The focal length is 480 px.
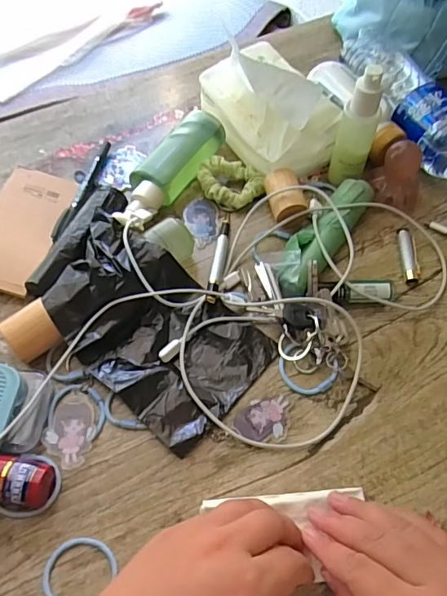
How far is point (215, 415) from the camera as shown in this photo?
1.222ft

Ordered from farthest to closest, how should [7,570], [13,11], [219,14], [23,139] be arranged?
[219,14] > [13,11] > [23,139] > [7,570]

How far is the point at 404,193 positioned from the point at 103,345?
1.048ft

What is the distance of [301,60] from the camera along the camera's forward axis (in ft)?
2.021

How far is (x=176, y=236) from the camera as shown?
43.2 centimetres

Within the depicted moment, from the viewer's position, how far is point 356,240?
465 mm

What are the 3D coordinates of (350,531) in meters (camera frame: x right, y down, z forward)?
(0.079, 0.145, 0.295)

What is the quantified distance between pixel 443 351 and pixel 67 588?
1.103 ft

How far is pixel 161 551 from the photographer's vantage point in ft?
0.874

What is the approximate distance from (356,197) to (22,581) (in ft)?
1.359

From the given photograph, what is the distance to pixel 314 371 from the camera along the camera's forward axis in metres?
0.395

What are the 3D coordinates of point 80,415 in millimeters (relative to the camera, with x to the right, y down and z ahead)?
(-112, 92, 373)

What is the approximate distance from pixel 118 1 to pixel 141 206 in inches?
29.29

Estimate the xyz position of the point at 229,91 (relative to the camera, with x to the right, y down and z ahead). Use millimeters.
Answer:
(6, -216, 500)

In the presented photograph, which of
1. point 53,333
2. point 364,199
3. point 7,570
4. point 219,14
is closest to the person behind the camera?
point 7,570

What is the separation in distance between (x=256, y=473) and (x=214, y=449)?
3.6 centimetres

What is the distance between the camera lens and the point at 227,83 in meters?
0.503

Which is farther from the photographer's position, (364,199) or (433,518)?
(364,199)

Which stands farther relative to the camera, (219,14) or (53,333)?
(219,14)

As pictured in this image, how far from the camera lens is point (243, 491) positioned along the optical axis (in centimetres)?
35.0

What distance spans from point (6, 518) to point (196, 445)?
145 millimetres

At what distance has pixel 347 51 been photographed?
547 millimetres

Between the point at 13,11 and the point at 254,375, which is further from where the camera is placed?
the point at 13,11
